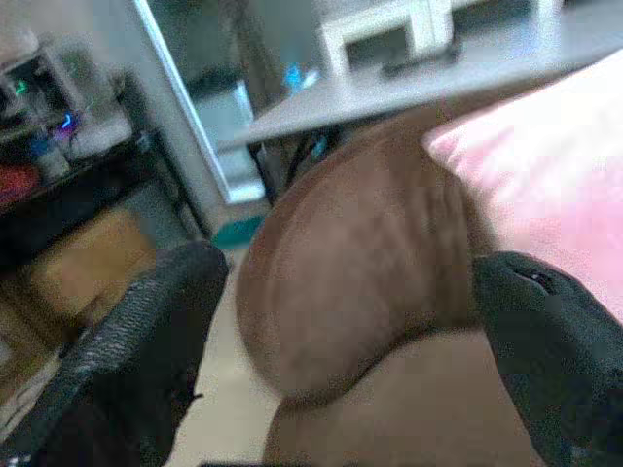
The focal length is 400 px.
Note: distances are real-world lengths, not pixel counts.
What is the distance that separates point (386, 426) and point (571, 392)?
51.1 centimetres

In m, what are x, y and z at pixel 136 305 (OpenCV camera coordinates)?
(-0.031, 0.012, 0.067)

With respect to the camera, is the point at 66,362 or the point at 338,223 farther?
the point at 338,223

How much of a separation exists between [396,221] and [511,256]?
53.3cm

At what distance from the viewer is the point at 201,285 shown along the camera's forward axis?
8.3cm

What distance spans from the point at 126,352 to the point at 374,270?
573mm

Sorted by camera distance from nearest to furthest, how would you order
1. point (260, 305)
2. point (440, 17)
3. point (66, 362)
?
point (66, 362) < point (260, 305) < point (440, 17)

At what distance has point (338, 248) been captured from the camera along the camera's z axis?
0.601 meters

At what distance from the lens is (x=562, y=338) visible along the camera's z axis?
6.8cm

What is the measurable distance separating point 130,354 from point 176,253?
0.032m

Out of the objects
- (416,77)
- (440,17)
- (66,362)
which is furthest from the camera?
(440,17)

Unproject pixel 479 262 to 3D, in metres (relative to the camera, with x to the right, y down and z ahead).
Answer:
(0.042, 0.007, 0.101)

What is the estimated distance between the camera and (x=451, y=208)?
598mm

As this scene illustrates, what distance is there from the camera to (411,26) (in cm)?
117.9

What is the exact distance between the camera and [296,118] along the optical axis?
91.5cm

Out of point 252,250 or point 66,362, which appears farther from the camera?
point 252,250

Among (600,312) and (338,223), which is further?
(338,223)

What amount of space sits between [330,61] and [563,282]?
1355 mm

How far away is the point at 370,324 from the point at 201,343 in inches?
22.45

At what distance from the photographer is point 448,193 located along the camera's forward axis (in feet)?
1.960

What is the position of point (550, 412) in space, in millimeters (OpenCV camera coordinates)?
(43, 33, 73)

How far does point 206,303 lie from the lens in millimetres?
86

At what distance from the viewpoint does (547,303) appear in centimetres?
7.3
